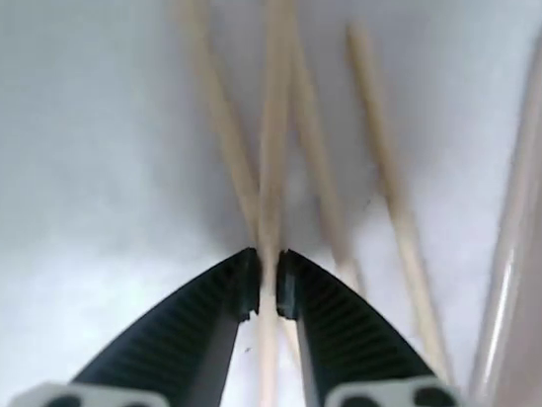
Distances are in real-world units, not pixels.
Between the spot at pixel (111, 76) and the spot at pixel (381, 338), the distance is 0.10m.
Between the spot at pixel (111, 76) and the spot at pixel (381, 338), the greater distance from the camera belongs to the spot at pixel (111, 76).
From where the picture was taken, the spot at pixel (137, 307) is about 0.15m away.
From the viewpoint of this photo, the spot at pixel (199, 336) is 0.10m away.
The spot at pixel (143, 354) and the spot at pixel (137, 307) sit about 0.06m from each other.
